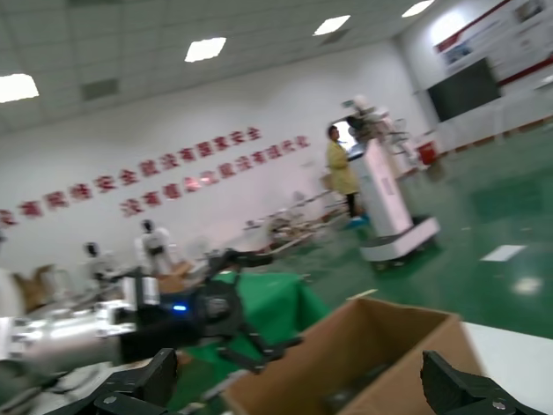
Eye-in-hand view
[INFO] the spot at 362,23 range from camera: 20.9 feet
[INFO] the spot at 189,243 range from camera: 18.9 feet
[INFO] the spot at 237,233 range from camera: 19.9 feet
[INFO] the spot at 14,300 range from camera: 4.8 feet
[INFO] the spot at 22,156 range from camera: 17.1 feet
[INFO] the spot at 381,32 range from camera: 23.2 feet
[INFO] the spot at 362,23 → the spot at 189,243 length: 16.6 feet
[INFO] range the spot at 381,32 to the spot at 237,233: 16.6 feet
